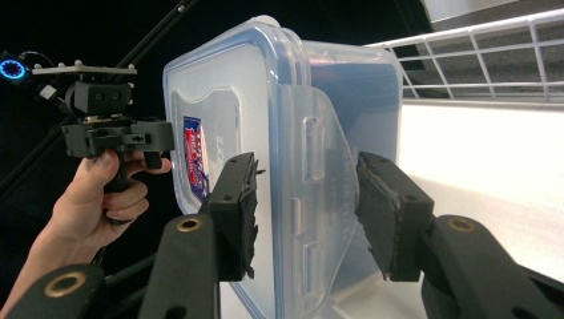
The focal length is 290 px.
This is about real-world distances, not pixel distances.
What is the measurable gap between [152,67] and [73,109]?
905 millimetres

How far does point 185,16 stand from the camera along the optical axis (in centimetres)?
111.1

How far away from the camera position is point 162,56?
1099 millimetres

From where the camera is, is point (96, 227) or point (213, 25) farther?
point (213, 25)

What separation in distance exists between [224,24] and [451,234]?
1.308 m

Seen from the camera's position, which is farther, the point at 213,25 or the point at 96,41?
the point at 213,25

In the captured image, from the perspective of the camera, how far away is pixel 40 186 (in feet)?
3.260

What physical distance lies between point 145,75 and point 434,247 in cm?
120.4

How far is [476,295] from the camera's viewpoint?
0.048 m

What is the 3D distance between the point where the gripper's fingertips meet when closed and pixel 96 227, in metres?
0.285

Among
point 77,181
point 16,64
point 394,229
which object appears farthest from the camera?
point 16,64

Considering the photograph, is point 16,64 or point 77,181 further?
point 16,64

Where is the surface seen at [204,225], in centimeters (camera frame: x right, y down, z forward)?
(-1.7, 1.5, 6.4)

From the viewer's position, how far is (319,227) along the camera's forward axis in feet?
0.319

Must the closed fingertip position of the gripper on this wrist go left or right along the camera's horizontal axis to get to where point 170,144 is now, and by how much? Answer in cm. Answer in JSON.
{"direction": "left", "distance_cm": 10.1}

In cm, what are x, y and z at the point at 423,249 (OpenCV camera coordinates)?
(3.4, 2.2, 6.9)

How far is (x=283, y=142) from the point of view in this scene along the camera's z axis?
3.35 inches

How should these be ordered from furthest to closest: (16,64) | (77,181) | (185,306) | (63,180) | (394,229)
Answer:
(63,180), (16,64), (77,181), (394,229), (185,306)

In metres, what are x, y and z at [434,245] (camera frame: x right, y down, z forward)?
(0.035, 0.020, 0.066)

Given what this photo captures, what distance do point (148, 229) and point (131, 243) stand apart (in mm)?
86

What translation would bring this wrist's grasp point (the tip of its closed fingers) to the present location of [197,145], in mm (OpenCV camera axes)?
(-76, -17, 119)

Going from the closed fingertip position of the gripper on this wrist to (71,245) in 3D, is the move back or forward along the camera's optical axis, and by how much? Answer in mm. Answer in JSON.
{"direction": "forward", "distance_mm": 182}

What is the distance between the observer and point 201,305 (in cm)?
4.7

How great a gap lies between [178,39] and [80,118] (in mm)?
949

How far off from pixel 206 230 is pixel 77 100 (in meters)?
0.287

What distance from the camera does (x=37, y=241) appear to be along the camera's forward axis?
11.47 inches

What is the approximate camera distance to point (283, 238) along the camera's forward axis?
9.3 centimetres
